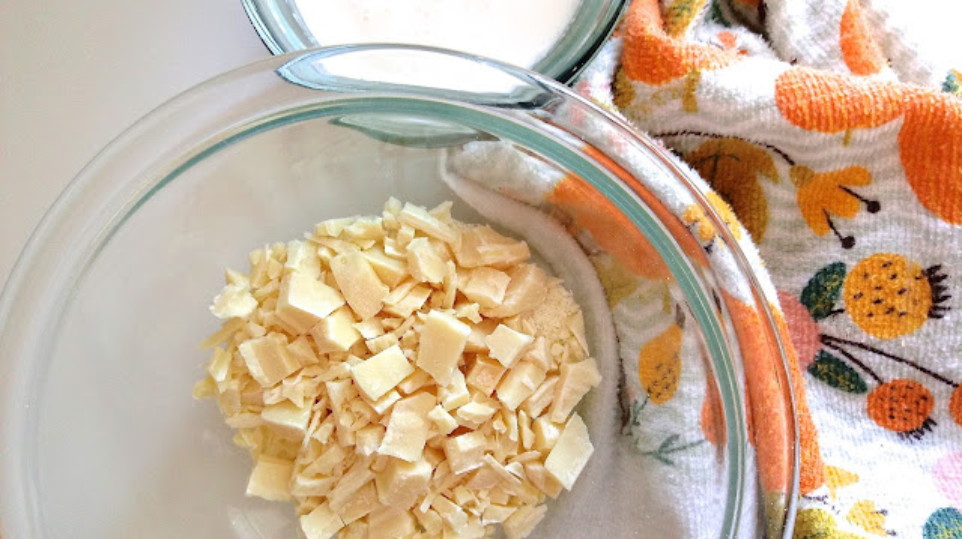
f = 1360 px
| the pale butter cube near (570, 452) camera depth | 34 centimetres. |
